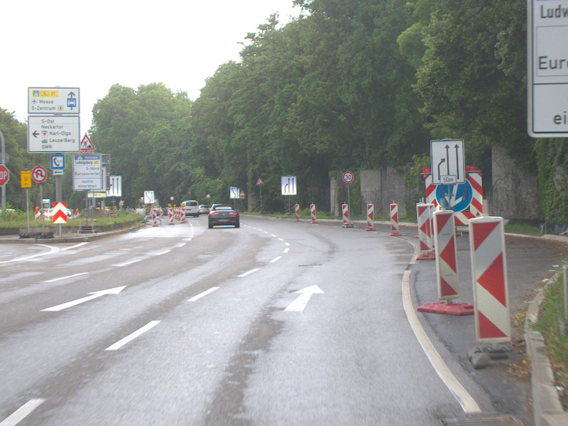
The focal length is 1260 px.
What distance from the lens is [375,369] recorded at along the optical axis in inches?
416

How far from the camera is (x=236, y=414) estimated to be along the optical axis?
8.54m

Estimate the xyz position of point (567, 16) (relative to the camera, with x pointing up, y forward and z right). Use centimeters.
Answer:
(188, 1222, 275)

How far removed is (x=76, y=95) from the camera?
50.8m

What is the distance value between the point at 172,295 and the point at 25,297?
2128 millimetres

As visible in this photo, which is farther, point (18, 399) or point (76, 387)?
point (76, 387)

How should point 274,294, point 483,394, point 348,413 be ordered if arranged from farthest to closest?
point 274,294 > point 483,394 > point 348,413

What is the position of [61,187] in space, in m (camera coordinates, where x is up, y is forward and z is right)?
(0.89, 44.66, -7.88)

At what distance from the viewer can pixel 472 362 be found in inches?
432

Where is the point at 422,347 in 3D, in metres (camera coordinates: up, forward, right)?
(-1.32, 12.47, 1.36)

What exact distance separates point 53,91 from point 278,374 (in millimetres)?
41918

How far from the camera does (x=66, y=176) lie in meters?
47.1

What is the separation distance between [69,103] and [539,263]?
30044 mm

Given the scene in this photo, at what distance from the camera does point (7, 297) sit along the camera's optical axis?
713 inches

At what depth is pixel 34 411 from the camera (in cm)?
855

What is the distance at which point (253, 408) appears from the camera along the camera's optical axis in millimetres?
8767

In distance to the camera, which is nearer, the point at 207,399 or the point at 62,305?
the point at 207,399

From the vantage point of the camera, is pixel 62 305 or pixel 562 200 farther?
pixel 562 200

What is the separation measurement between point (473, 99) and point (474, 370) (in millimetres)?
44576

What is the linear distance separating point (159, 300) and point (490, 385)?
8831 mm

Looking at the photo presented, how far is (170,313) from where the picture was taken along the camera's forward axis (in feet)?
51.4

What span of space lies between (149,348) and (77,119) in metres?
39.7

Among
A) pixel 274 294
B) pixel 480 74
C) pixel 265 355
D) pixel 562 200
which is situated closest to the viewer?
pixel 265 355
